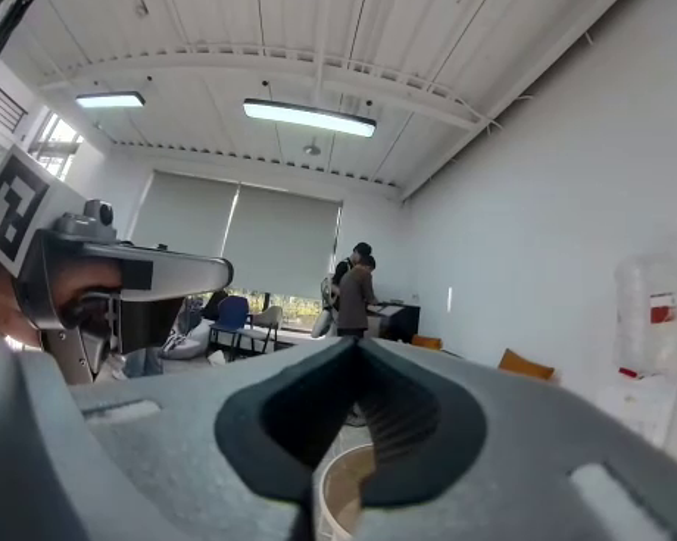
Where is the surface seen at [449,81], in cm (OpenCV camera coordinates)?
(96.6, -161.5, 136.6)

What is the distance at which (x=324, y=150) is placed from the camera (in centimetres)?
282.5

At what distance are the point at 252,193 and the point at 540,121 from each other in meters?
3.976

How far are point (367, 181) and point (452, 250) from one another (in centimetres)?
197.5

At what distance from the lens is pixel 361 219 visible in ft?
11.922

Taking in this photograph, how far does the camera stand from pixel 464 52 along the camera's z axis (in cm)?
105.1

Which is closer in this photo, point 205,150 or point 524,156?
point 524,156

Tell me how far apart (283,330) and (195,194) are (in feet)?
9.290

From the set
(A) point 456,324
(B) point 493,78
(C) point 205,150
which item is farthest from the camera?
(C) point 205,150

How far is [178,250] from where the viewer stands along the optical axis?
3.412 meters

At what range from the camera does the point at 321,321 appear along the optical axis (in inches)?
110.40

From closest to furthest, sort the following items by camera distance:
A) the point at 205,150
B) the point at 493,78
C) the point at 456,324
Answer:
the point at 493,78 → the point at 456,324 → the point at 205,150

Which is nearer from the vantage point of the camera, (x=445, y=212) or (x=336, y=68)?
(x=336, y=68)

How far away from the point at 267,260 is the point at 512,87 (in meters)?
3.784

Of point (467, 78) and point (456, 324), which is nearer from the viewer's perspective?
point (467, 78)

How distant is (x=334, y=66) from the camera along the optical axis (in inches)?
55.91

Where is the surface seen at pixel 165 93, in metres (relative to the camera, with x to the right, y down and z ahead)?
(-2.161, -2.028, 1.789)

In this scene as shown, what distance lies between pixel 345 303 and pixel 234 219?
8.525 ft

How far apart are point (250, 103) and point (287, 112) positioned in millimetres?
344

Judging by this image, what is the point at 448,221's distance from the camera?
93.57 inches

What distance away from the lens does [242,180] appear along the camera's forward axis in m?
3.466

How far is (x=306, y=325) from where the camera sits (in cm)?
368.3

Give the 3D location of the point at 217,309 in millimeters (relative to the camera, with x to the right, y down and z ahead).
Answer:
(-1916, 658, 3349)
